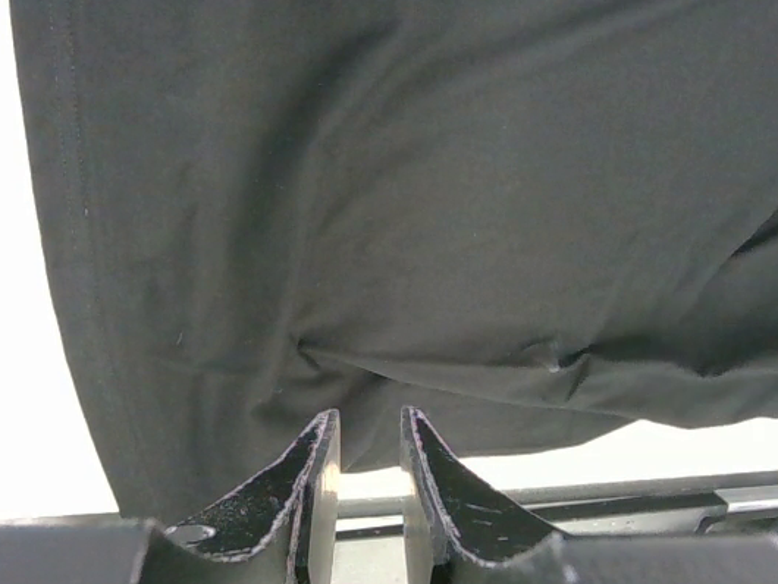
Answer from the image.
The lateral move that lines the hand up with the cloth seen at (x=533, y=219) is 3.6 in to the right.
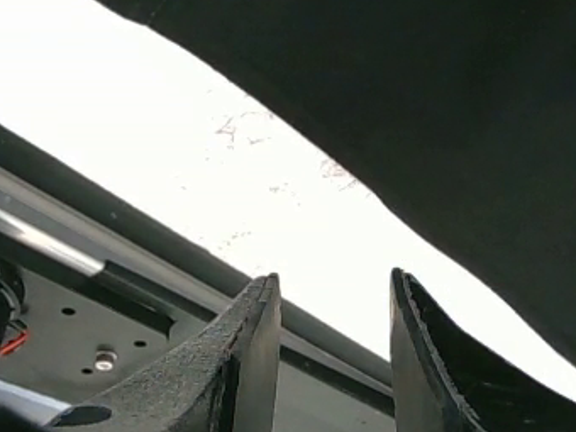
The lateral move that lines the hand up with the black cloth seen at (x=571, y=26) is 2.9 in to the right.
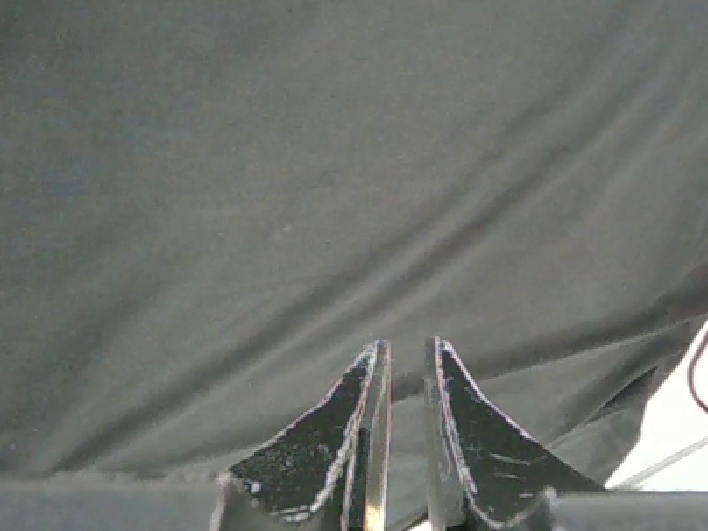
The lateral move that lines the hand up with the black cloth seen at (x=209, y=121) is 2.6 in to the left.
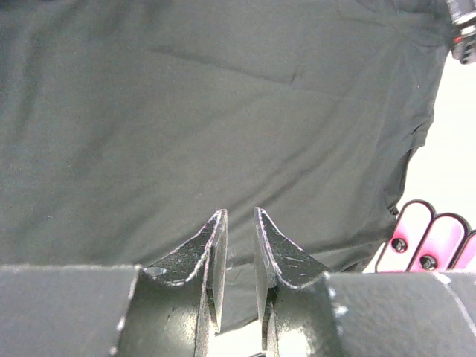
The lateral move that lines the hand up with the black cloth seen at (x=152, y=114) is 3.2 in to the left.
